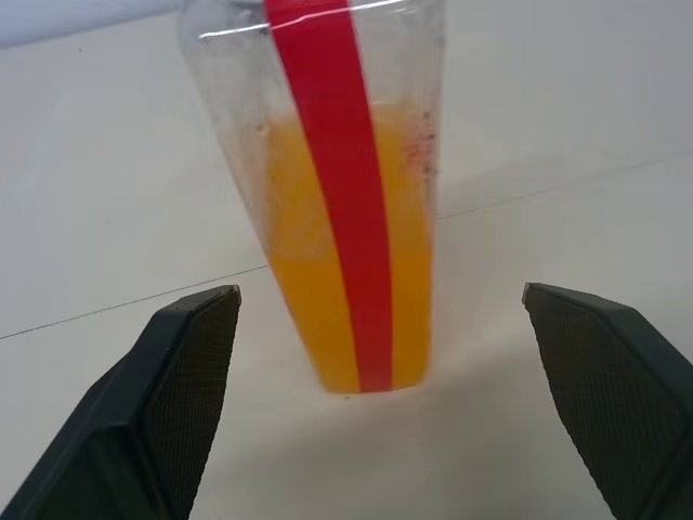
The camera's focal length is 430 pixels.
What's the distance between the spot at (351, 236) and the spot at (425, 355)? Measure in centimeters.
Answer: 6.9
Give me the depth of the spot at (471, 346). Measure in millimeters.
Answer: 155
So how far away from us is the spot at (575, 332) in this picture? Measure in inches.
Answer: 3.2
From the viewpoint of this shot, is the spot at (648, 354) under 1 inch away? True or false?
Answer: False.
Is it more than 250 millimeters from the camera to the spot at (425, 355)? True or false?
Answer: False.
